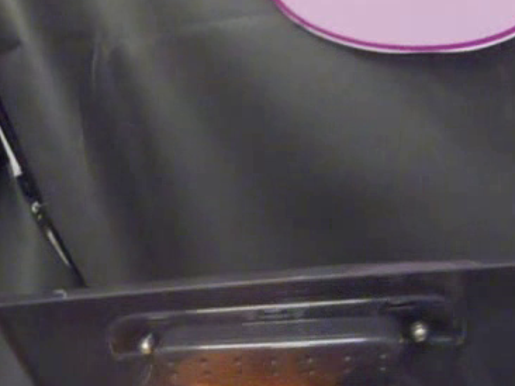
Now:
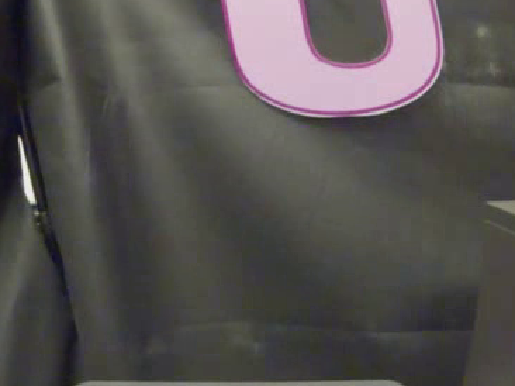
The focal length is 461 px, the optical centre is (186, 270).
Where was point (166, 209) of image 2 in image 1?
[201, 183]
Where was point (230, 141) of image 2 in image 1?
[273, 91]
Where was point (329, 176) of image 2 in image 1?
[409, 132]
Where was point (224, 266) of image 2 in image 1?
[281, 246]
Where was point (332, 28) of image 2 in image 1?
out of view
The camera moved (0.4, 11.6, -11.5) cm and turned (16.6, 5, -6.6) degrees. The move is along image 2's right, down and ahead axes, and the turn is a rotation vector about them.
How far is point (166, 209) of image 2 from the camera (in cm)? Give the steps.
Same point in image 1: (201, 183)
Lens distortion: too large to triangulate
Depth ~ 54.7 cm
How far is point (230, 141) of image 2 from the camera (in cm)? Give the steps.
Same point in image 1: (273, 91)
Lens distortion: too large to triangulate
Depth ~ 51.5 cm
